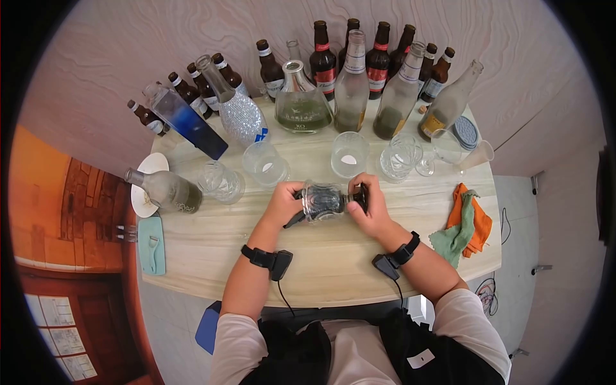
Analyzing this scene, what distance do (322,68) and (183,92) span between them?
0.396 m

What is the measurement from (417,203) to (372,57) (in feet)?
1.243

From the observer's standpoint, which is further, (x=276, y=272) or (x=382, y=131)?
(x=382, y=131)

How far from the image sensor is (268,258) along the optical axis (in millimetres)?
402

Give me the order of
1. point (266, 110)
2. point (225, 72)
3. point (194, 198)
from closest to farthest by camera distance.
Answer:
1. point (225, 72)
2. point (194, 198)
3. point (266, 110)

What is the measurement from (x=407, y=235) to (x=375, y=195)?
0.412 ft

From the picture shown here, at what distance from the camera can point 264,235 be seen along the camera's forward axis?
0.403 metres

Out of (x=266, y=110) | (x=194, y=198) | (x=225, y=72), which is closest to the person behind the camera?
(x=225, y=72)

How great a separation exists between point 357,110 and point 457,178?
1.135 ft

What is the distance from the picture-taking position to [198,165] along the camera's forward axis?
52.3 centimetres

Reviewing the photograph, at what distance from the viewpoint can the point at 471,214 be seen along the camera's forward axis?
0.379 m

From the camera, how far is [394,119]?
0.402 meters

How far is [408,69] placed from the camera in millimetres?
260

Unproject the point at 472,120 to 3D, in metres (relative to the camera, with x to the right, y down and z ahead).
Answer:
(0.576, -0.270, 0.488)

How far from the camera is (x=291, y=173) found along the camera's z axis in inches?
19.32

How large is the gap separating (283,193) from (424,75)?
48.0cm

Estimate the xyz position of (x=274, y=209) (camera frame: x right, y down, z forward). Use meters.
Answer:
(-0.073, 0.028, 0.397)

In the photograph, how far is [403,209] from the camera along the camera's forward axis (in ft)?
1.456

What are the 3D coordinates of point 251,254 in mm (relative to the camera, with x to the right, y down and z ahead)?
(-124, 124, 391)

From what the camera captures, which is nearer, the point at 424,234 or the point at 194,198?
the point at 424,234

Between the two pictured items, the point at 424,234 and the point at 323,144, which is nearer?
the point at 424,234

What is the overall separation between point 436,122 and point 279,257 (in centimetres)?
48.1

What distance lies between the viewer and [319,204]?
368mm
